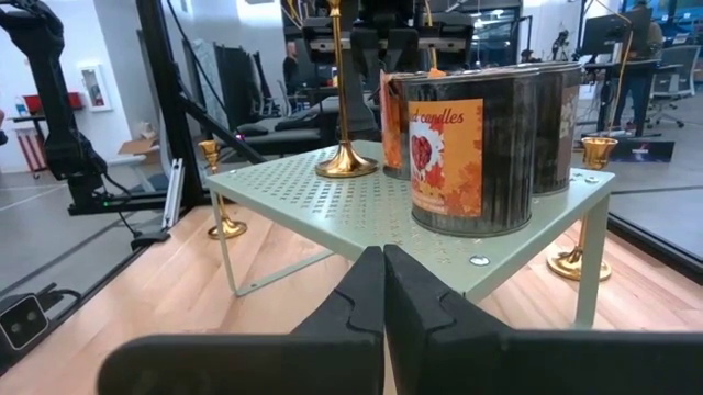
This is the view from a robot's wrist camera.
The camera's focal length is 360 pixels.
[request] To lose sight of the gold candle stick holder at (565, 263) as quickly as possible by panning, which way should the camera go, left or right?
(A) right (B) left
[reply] (B) left
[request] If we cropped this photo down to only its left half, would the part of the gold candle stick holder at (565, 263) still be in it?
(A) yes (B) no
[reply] (B) no
